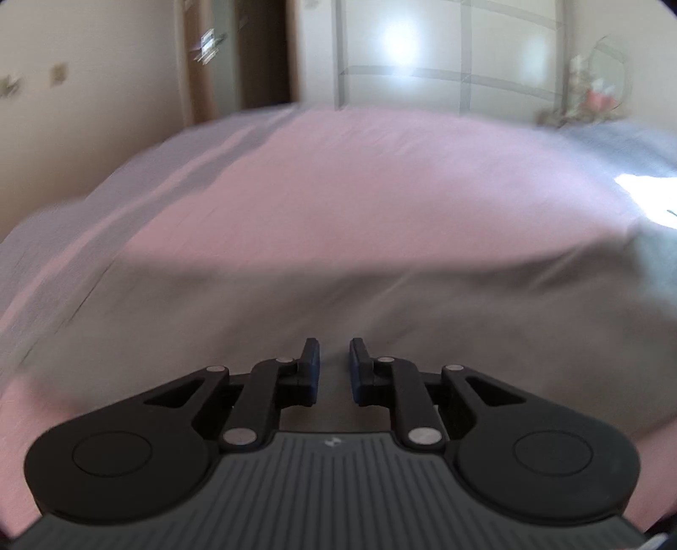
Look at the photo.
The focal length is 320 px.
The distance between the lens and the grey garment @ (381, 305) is 7.9 in.
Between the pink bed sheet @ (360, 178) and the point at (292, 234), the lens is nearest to the point at (292, 234).
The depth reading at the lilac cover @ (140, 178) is 19.7 in.
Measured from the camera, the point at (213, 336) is 7.2 in away.
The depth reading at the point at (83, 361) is 6.2 in.
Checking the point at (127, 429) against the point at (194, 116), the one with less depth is the point at (127, 429).
